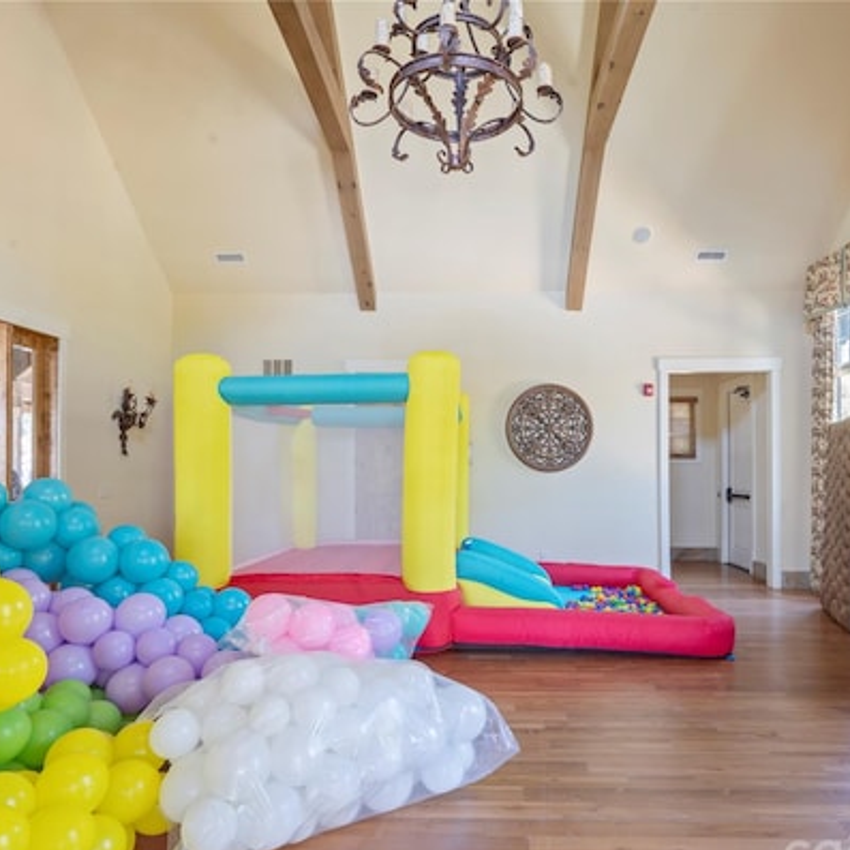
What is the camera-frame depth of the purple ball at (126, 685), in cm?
219.3
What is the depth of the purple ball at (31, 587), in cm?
224.6
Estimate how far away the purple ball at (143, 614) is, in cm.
233.2
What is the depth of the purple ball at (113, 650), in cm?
224.0
